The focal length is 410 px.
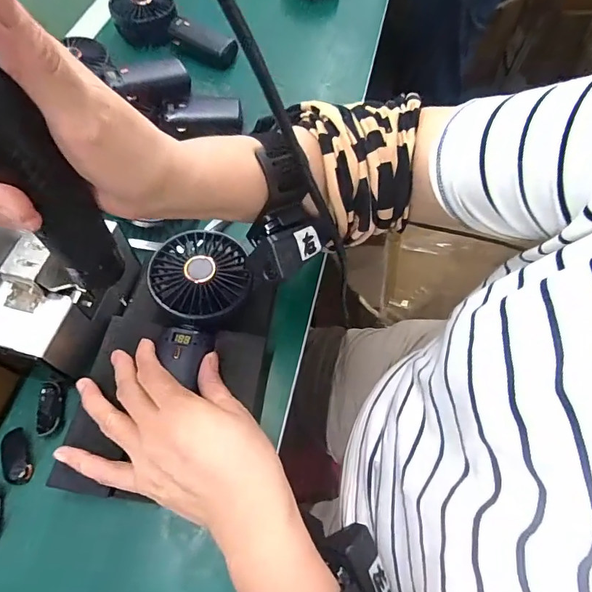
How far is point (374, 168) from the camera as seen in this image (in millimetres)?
295

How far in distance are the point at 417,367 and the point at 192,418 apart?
0.649 ft

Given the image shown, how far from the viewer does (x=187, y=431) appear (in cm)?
26.5

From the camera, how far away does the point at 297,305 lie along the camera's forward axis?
389 millimetres

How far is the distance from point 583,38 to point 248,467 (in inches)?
71.24

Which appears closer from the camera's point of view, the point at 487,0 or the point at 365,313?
the point at 365,313

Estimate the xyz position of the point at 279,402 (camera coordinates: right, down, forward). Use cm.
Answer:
(-1.4, 9.2, 35.7)

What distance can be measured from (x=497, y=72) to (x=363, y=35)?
87.6 centimetres

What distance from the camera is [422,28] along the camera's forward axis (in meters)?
1.210

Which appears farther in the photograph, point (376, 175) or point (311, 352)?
point (311, 352)

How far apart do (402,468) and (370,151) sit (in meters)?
0.234

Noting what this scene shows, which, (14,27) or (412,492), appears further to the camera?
(412,492)

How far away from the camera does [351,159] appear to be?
289 mm

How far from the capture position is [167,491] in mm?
266

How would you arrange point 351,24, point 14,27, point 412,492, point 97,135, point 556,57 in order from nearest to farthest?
point 14,27 < point 97,135 < point 412,492 < point 351,24 < point 556,57

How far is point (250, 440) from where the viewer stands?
269mm

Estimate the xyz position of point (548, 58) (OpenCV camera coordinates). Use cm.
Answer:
(87.4, -82.3, 144.8)

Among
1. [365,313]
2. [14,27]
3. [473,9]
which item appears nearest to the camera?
[14,27]

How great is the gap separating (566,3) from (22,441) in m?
1.802

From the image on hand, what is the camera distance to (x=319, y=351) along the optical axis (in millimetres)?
633

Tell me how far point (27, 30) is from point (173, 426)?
0.217 metres

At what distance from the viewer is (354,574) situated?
27.4 cm

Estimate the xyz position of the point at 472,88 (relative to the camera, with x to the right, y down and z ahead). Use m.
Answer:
(0.642, -0.753, 1.515)
